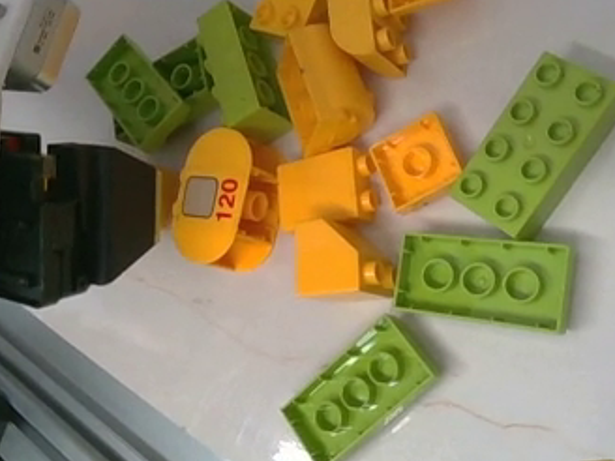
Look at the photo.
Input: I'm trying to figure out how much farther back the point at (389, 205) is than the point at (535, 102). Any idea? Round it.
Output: 4 cm
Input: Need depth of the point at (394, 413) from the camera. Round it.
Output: 29 cm
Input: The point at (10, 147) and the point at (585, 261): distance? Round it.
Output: 22 cm
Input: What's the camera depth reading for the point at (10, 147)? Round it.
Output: 29 cm
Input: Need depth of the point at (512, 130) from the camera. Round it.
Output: 28 cm
